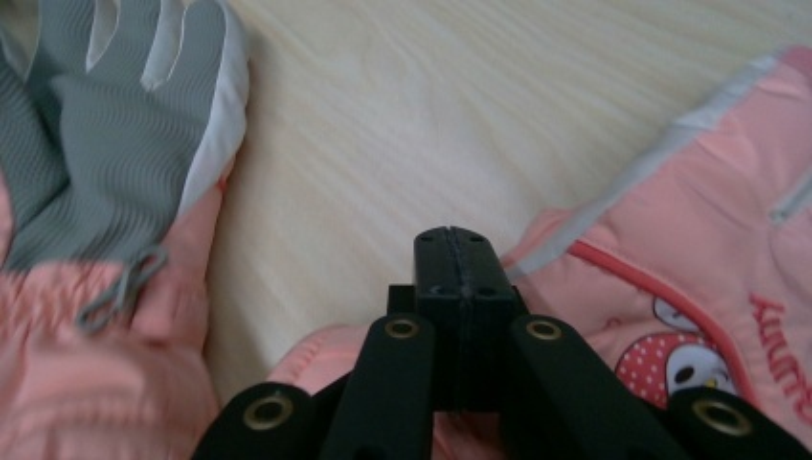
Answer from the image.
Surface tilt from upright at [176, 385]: 7 degrees
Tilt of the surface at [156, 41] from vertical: 84 degrees
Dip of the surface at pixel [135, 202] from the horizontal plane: 32 degrees
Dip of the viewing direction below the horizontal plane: 68 degrees
